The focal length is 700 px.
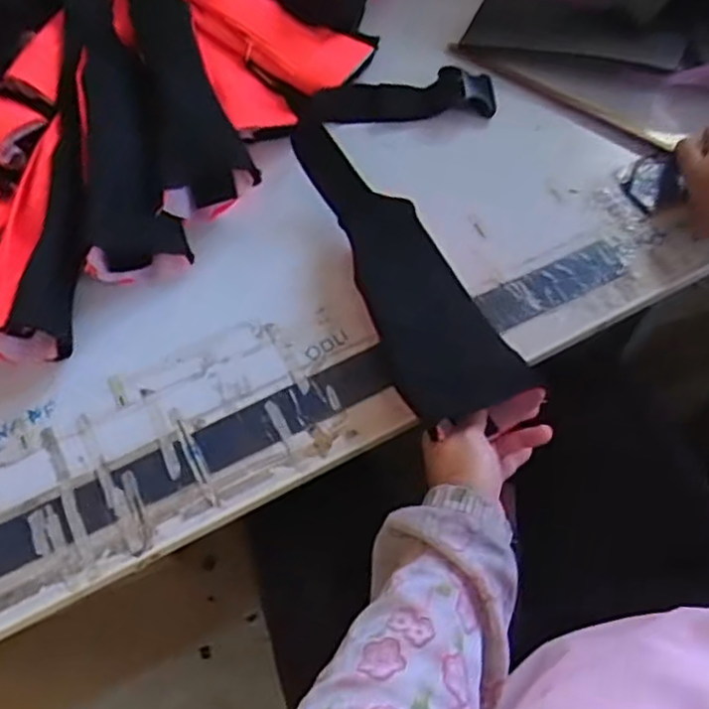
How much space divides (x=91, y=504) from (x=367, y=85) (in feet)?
1.518

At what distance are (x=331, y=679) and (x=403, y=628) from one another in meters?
0.049

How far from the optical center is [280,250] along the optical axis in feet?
2.076

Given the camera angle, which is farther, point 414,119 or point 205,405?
point 414,119

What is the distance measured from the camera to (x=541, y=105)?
681 mm

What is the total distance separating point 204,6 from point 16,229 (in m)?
0.276

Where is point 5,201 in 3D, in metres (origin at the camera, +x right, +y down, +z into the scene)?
(-0.307, -0.135, 0.619)

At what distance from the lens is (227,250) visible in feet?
2.067

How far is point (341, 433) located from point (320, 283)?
5.53 inches

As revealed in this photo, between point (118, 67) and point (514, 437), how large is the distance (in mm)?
475

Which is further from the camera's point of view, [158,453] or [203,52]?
[203,52]

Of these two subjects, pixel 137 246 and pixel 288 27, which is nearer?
pixel 137 246

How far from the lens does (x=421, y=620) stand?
1.324 feet

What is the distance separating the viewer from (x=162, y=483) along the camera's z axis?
1.771ft

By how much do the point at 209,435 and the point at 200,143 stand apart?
0.255 m

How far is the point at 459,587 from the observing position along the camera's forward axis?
1.397ft

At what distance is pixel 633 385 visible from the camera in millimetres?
856

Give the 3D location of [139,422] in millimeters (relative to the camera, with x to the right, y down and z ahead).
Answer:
(-172, 54, 561)

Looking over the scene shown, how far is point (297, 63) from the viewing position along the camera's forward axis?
0.683m

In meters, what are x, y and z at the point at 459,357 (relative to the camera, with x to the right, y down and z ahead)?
(0.086, 0.003, 0.575)

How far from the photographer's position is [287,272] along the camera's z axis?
635 millimetres

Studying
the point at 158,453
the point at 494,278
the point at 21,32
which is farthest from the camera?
the point at 21,32

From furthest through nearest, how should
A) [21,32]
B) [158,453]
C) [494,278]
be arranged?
[21,32]
[494,278]
[158,453]
